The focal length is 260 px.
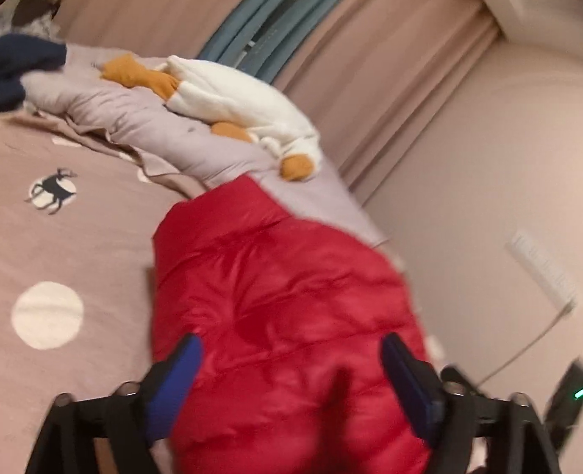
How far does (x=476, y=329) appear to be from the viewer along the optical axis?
76.9 centimetres

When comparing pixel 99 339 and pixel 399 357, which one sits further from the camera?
pixel 99 339

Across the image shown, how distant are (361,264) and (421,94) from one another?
4.905 feet

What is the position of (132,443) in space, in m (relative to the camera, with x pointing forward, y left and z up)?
(0.041, 0.041, -0.051)

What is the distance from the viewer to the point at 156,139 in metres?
0.383

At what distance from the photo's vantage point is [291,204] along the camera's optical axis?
547 mm

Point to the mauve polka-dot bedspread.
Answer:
[49, 255]

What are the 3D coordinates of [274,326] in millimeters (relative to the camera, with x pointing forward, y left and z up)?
(153, 11, -55)

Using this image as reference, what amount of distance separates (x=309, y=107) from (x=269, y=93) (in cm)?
59.0

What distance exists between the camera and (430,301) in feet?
3.255

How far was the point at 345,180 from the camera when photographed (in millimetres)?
1447

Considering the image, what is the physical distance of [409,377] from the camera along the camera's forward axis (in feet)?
0.250

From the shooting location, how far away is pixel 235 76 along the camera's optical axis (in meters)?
0.599

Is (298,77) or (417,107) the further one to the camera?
(417,107)

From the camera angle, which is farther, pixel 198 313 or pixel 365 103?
pixel 365 103

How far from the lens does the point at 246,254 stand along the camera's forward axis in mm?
192

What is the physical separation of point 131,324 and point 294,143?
675 millimetres

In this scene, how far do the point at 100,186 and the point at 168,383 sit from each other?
1.071ft
